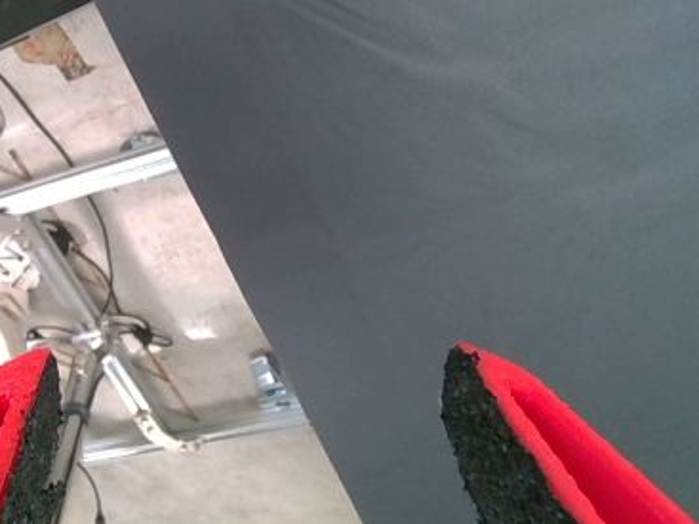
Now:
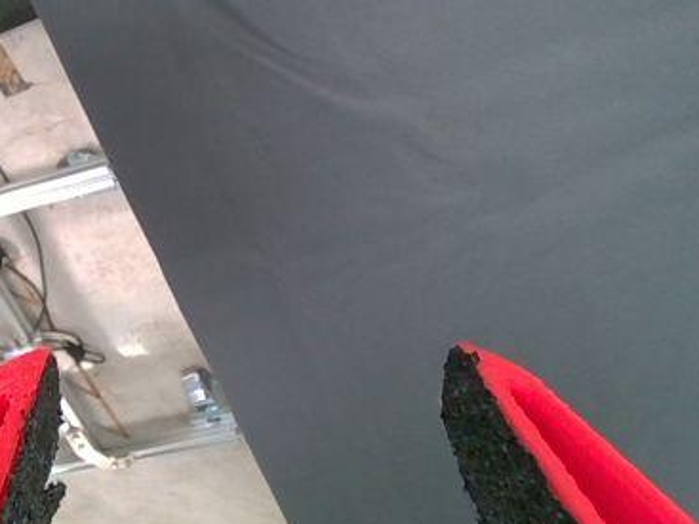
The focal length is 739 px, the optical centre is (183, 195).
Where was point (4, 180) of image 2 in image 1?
[68, 164]
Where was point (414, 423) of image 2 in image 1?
hidden
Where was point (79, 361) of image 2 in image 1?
[146, 344]
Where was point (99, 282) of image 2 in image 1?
[165, 266]
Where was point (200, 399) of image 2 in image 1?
[269, 383]
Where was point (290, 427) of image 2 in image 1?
[361, 417]
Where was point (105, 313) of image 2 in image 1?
[172, 296]
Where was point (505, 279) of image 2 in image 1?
[599, 258]
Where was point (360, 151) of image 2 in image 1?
[435, 120]
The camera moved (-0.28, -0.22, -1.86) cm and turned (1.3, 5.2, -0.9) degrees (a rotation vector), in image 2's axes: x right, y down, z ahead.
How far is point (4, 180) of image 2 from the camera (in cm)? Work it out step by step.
Match in image 1: (68, 164)
Lens distortion: small
Without the rotation = (68, 164) rotated by (-1.3, -5.2, 0.9) degrees = (-1, 178)
Disparity in x = -1 - 4 = -5 px, too small to triangulate
Depth by eye ≈ 141.8 cm
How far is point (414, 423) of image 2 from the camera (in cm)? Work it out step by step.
Match in image 1: hidden, so can't triangulate
Depth by eye ≈ 39.3 cm
